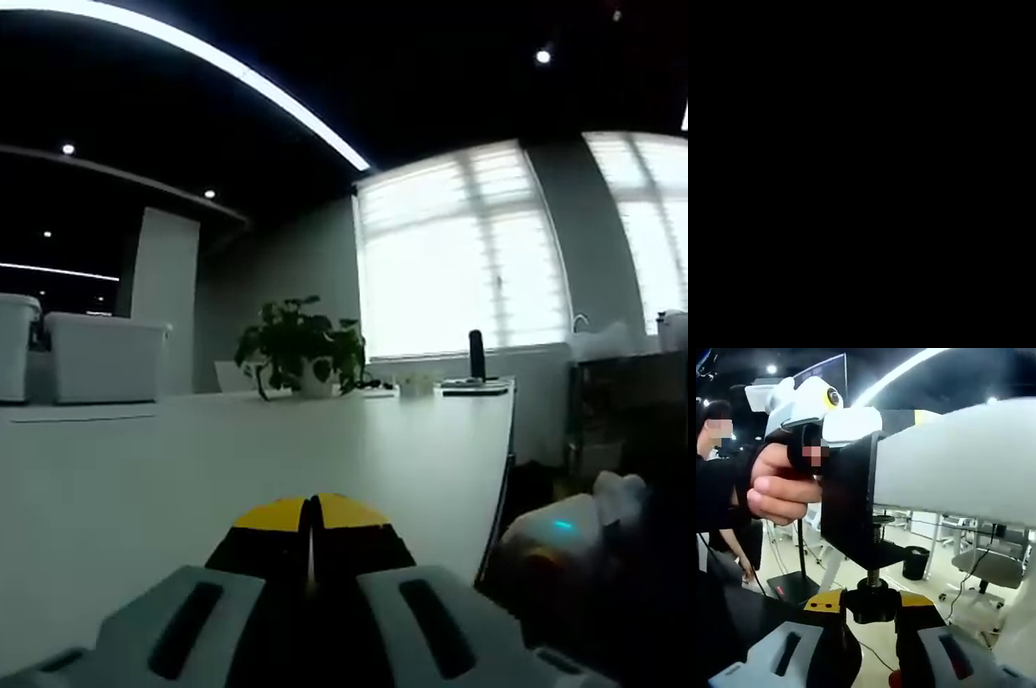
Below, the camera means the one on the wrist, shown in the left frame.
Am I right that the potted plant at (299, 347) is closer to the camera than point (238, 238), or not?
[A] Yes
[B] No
A
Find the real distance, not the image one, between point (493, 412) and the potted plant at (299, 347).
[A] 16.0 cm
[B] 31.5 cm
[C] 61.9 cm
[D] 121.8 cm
C
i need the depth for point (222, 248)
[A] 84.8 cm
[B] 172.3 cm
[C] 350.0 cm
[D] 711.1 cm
C
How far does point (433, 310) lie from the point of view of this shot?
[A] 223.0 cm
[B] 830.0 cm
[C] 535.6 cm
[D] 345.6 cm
A
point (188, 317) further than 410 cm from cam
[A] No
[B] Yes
A
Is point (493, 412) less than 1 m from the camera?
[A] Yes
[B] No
A
